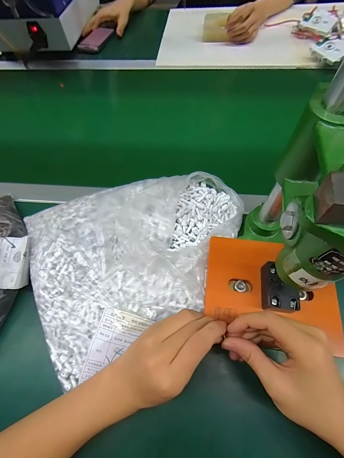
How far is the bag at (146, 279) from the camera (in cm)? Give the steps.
Endpoints: (32, 289), (243, 215)
Physical span ~ 33.0 cm
Span in the image = sqrt((243 - 32)**2 + (289 - 215)**2) = 224 px
Focal length ~ 230 px
Depth = focal length * physical span / span in the image = 230 * 33.0 / 224 = 33.9 cm
